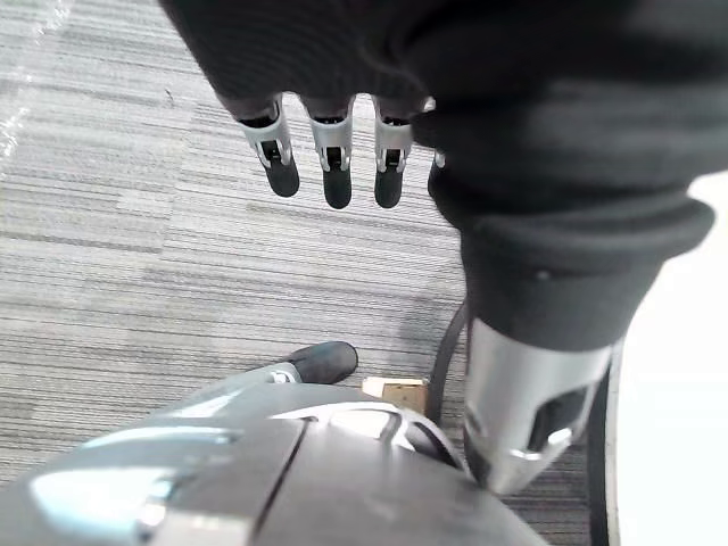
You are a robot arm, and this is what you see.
> Estimate the real-world distance between the spot at pixel (42, 518) and the spot at pixel (559, 429).
11.8 centimetres.
> The spot at pixel (325, 362) to the spot at pixel (391, 267), how far?
20.1 centimetres.
> Of the spot at pixel (477, 516) and the spot at pixel (391, 267), is the latter farther from the camera? (yes/no)
Yes.
> Answer this for the image: the spot at pixel (452, 403) closer to the camera than the spot at pixel (42, 518)? (yes/no)
No.
> The spot at pixel (364, 473) is how far from the camera?
9.9 centimetres.
> the depth at the spot at pixel (559, 429)?
8.0 centimetres.
> Estimate the camera's range to the spot at pixel (325, 362).
51.2 centimetres.
